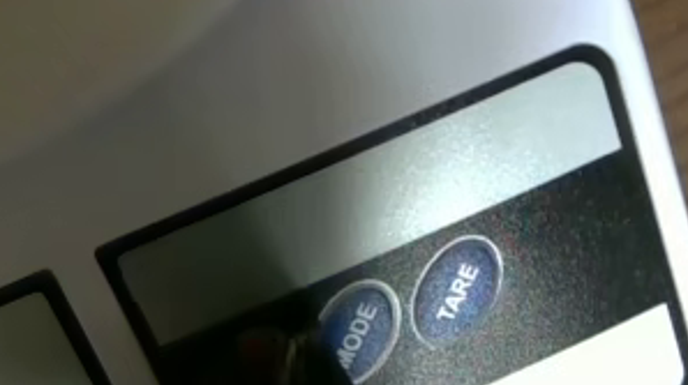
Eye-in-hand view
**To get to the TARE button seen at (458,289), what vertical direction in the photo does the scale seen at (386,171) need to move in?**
down

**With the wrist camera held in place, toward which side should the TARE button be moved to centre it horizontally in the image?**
left

